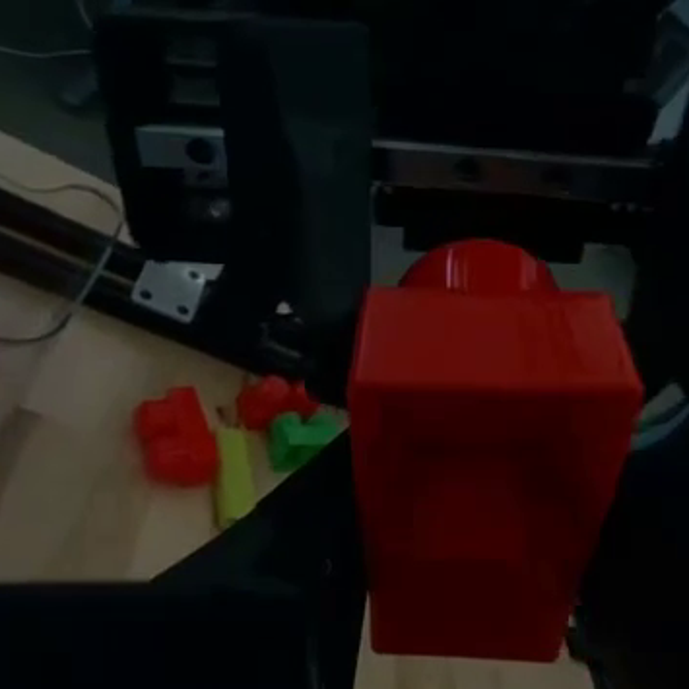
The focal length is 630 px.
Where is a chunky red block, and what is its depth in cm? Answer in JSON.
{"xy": [493, 381], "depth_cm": 6.6}
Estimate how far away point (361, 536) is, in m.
0.083
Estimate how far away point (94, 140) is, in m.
2.196
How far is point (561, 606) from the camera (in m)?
0.088
